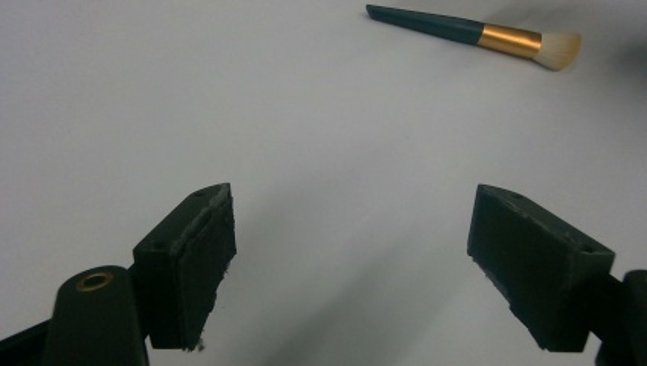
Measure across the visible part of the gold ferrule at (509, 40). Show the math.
Actual size ≈ 4.5 cm
Opposite edges: (483, 34), (539, 47)
Apparent size = sqrt((539 - 483)^2 + (47 - 34)^2) = 57 px
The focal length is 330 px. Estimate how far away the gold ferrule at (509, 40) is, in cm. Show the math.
Depth = focal length * actual size / apparent size = 330 * 4.5 / 57 = 26.1 cm
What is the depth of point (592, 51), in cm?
28.4
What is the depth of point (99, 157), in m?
0.202
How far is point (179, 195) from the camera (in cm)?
19.0
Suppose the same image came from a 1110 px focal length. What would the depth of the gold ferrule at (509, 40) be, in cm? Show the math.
Depth = focal length * actual size / apparent size = 1110 * 4.5 / 57 = 87.6 cm
